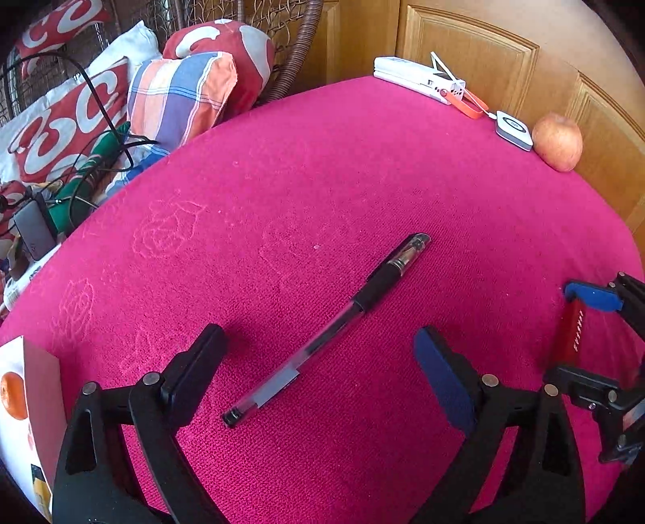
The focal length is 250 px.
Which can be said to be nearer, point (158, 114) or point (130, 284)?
point (130, 284)

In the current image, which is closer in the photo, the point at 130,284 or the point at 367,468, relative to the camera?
the point at 367,468

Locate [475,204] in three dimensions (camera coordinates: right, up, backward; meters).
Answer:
(0.123, 0.047, -0.164)

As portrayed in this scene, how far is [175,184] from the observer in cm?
17.8

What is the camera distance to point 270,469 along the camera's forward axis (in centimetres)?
8.0

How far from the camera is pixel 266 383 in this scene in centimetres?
9.9

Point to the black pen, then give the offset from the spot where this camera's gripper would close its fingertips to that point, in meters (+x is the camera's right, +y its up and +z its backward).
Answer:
[335, 323], offset (0.008, 0.007, 0.016)

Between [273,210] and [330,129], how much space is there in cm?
11.7

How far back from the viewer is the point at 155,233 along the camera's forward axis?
15.0cm

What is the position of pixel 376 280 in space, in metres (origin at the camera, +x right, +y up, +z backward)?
(0.029, -0.009, -0.122)

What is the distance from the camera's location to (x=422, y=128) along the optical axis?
227mm

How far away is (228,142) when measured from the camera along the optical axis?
8.21 inches

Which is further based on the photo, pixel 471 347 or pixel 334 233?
pixel 334 233

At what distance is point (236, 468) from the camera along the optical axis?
0.079m

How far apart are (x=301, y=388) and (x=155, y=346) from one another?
0.271ft

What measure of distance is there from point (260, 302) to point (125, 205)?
16.8 centimetres

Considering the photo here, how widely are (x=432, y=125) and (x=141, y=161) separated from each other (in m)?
0.368

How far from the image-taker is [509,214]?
0.522ft
